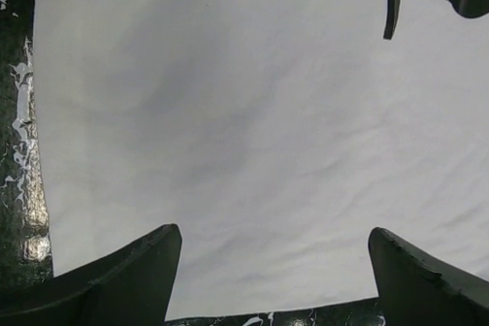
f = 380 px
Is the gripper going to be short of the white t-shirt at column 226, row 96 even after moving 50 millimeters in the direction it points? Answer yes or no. Yes.
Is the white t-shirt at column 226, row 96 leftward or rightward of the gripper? I'm going with left.
